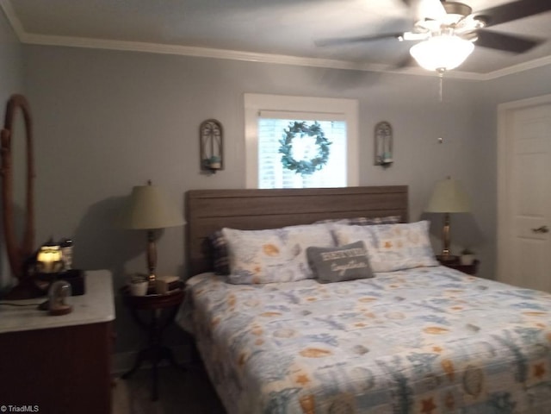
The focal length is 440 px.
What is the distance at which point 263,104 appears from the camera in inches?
138

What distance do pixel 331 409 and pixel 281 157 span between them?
238 cm

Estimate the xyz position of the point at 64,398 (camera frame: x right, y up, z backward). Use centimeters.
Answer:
(-86, -78, -180)

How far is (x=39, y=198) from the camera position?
119 inches

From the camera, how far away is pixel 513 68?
3957 millimetres

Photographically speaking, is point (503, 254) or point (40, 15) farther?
point (503, 254)

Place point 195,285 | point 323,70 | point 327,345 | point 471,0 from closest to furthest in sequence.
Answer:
1. point 327,345
2. point 471,0
3. point 195,285
4. point 323,70

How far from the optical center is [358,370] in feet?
5.31

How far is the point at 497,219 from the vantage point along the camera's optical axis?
14.1 feet

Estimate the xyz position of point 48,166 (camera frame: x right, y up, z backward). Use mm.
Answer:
(-1556, 281, -3037)

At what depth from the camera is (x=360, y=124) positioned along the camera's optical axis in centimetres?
385

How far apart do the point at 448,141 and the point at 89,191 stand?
318cm

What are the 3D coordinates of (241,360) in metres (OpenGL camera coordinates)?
(-0.14, -0.64, -1.84)

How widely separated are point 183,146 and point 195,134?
0.13 m

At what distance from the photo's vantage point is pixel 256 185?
3.53 m

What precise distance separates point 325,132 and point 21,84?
2252mm

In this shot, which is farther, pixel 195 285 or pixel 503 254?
pixel 503 254

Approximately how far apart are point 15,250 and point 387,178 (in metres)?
2.93

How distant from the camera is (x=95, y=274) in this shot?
278cm

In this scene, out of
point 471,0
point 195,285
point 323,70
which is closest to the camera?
point 471,0

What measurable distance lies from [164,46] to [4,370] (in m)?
2.36

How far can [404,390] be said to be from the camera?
1618 millimetres

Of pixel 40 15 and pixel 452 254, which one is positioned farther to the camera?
pixel 452 254
